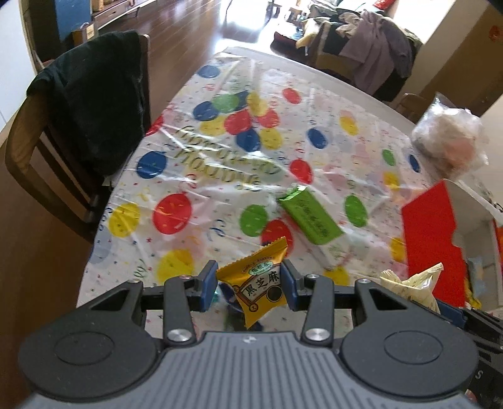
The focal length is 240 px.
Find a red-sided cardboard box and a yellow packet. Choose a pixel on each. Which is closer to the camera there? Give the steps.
Red-sided cardboard box: at (449, 225), depth: about 25.2 cm
Yellow packet: at (254, 276), depth: about 14.7 cm
Compare the depths: 14.7 < 25.2
Answer: yellow packet
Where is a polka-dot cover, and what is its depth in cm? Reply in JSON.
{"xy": [247, 130], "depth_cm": 34.4}
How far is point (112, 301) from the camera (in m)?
0.08
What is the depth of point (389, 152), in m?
0.43
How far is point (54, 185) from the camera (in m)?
0.45
